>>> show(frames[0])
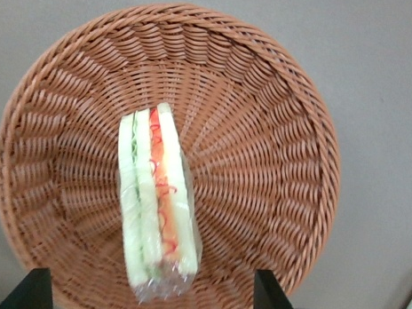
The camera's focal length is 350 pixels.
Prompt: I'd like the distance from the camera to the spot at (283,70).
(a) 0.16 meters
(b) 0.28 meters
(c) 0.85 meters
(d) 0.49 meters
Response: b

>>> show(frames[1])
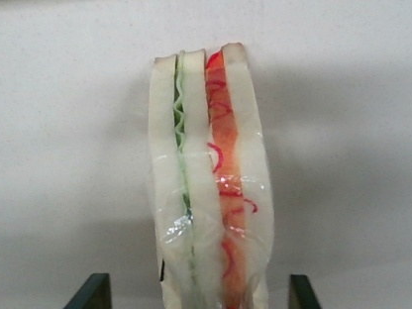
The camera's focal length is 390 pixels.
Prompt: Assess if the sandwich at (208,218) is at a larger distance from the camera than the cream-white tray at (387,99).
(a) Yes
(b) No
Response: b

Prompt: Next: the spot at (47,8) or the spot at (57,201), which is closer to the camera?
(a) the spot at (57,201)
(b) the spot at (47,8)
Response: b

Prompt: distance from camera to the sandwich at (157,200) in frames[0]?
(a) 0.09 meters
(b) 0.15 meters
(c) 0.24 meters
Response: c

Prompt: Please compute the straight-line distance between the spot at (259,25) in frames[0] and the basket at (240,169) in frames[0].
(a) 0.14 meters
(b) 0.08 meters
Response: a

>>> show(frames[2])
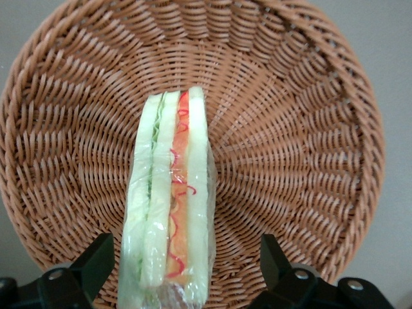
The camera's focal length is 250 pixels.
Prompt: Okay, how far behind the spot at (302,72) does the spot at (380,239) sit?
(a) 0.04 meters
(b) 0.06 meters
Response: b

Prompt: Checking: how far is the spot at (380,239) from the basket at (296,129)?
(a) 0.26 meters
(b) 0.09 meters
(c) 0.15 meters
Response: c

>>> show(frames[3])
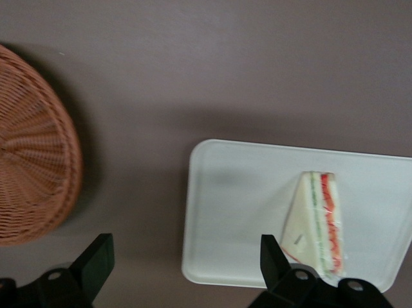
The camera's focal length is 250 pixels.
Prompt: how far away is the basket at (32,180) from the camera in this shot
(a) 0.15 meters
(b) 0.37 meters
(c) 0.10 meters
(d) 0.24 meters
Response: b

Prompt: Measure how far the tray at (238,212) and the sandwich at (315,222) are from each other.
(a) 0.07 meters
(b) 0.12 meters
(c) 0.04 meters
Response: b

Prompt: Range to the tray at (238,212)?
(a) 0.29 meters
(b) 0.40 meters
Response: b

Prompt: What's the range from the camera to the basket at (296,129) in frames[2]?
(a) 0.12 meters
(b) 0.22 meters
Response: b

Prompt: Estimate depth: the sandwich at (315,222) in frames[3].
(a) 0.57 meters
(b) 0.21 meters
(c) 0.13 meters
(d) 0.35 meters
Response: d

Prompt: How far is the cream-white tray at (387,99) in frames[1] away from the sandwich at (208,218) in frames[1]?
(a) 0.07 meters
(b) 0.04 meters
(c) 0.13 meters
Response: c

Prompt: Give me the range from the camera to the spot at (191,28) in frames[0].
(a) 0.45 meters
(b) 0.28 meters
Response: b

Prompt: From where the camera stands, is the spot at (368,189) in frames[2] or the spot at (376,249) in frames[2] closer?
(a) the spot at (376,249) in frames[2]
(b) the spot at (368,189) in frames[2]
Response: b

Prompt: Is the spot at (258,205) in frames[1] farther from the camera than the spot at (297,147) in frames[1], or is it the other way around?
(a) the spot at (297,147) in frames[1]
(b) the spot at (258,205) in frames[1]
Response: a

